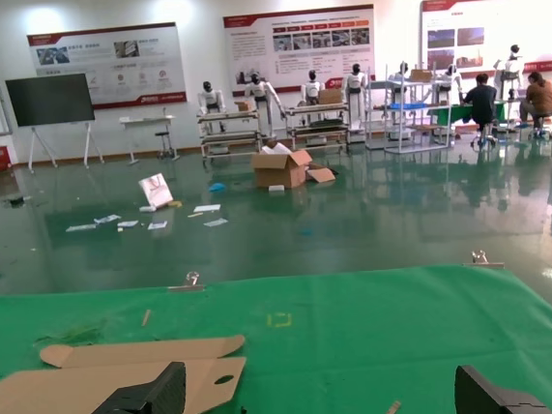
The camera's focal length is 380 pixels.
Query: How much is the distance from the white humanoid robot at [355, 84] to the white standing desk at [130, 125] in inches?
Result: 154.8
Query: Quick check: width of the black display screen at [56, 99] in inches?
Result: 29.6
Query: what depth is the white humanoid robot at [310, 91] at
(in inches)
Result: 255.3
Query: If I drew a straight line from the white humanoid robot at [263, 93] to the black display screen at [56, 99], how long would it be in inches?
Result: 137.3
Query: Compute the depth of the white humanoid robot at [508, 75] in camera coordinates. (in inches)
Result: 240.5
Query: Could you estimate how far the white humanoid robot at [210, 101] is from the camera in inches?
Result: 255.0
